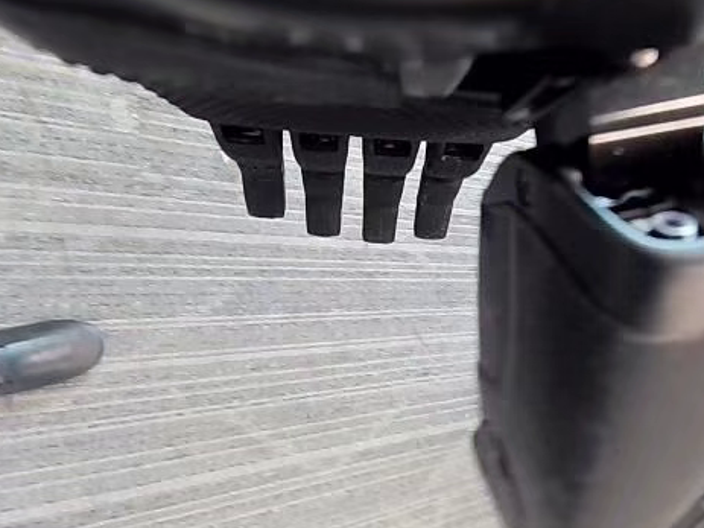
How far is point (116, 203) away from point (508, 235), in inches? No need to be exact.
That's roughly 24 inches.
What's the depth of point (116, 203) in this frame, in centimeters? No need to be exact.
It's about 59 centimeters away.
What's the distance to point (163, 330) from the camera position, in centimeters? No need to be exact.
It's roughly 60 centimeters from the lens.
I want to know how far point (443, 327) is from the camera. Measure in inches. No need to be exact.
Close to 29 inches.
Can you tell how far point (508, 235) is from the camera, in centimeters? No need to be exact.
7 centimeters from the camera.
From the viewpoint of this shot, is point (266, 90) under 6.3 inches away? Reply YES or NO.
YES.
